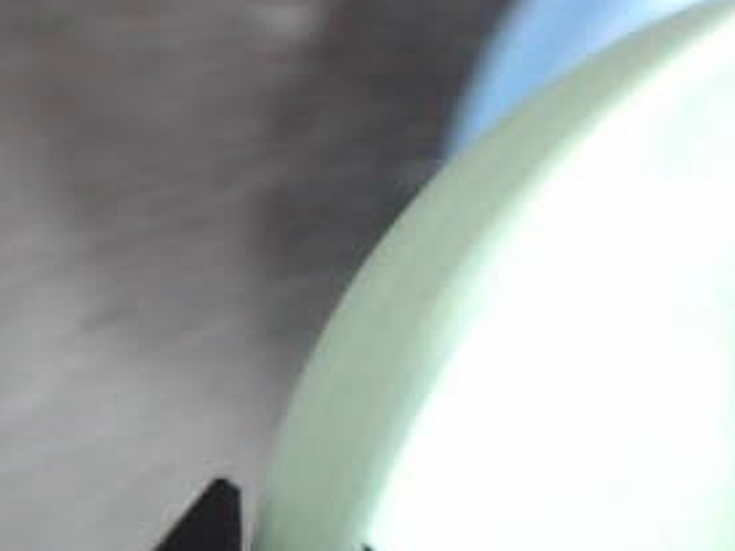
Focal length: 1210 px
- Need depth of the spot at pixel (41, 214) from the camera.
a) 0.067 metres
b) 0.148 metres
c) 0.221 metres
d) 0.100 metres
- c
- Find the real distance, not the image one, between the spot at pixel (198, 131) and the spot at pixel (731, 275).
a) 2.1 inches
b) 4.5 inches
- b
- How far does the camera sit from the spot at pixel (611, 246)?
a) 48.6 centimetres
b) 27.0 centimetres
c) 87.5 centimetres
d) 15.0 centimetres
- d
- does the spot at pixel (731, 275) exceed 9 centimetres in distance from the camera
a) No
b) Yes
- b
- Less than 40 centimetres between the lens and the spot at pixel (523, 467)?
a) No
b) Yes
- b
